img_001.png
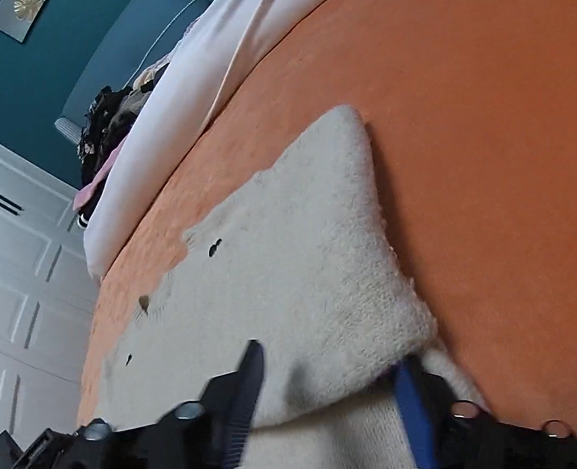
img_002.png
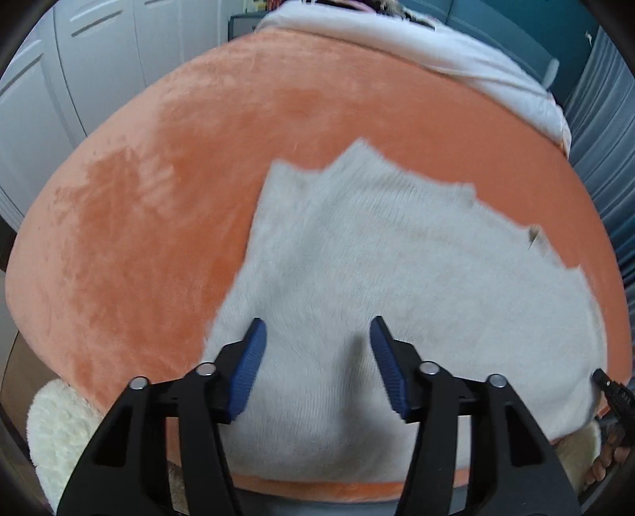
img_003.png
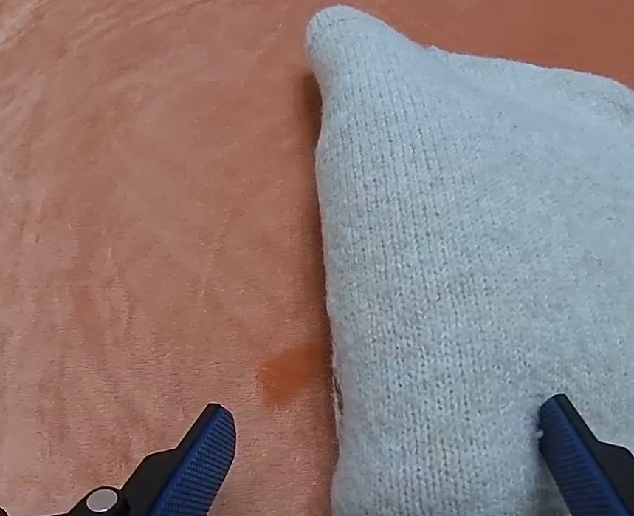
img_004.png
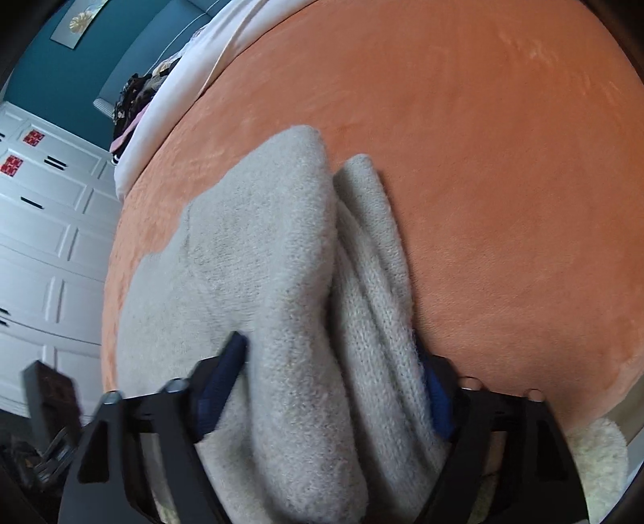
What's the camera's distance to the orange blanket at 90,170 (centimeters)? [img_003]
21.1cm
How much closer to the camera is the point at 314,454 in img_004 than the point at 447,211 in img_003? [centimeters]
7.8cm
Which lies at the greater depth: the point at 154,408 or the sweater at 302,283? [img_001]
the point at 154,408
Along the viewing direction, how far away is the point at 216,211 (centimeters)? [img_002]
17.8cm
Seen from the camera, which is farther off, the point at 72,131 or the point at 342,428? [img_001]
the point at 72,131
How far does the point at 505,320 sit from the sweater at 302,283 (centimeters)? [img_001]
9.1cm
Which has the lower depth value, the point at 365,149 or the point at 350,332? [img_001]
the point at 350,332
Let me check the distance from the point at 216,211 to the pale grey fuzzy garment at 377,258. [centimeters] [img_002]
12.8cm
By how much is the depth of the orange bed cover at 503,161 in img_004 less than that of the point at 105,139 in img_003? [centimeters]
11.6cm
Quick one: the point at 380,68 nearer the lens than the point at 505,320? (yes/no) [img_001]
no
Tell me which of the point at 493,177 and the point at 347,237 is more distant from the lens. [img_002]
the point at 493,177
